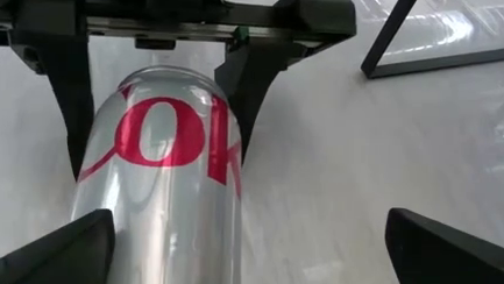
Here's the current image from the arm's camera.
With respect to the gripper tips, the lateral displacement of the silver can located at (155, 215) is 28 millimeters left.
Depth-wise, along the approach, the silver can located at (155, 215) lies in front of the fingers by 5 millimeters.
